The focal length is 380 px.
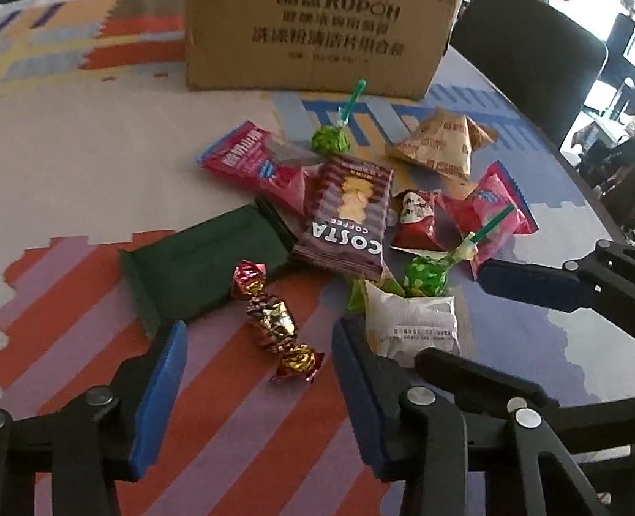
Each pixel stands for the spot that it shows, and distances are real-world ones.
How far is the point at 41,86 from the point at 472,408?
40.0 centimetres

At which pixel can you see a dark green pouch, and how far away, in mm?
[201,266], 178 mm

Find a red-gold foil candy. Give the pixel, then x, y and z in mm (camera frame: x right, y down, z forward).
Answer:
(276, 321), at (-17, 27, 160)

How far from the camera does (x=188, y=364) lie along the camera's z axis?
157 mm

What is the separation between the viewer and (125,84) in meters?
0.272

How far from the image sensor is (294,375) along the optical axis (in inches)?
6.46

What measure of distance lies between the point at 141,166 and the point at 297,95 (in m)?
0.152

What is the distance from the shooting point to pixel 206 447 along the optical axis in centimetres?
13.8

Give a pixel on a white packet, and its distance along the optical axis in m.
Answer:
(414, 321), 0.164 m

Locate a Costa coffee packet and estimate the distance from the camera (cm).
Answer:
(346, 216), 20.2 cm

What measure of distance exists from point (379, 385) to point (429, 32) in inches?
12.04

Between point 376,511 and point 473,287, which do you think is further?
point 473,287

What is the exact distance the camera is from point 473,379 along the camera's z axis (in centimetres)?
12.2

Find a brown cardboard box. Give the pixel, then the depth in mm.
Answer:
[313, 16], 247 mm

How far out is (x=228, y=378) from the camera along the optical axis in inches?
6.22

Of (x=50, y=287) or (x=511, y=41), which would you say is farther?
(x=511, y=41)

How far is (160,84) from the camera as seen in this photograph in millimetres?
281

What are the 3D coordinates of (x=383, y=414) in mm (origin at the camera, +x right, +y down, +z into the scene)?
(15, 34, 77)

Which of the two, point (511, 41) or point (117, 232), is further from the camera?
point (511, 41)

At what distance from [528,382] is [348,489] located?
85 millimetres

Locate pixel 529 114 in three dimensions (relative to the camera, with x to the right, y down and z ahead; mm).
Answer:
(462, -287, 666)

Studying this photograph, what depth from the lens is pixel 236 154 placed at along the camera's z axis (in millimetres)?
217
